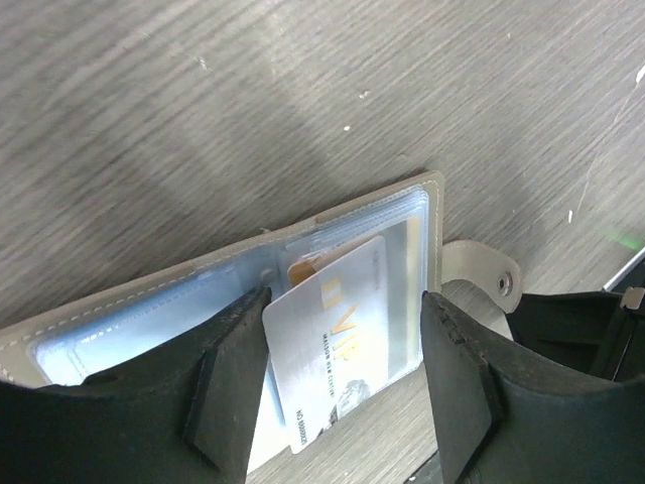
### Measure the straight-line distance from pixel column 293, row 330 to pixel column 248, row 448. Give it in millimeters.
around 50 millimeters

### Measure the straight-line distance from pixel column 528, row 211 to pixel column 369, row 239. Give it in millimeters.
around 104 millimeters

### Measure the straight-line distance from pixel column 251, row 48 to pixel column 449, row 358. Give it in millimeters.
around 99 millimeters

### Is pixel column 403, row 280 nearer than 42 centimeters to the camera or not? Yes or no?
yes

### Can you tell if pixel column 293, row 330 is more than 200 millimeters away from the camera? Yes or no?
no

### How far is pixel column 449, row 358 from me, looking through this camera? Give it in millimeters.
around 101 millimeters

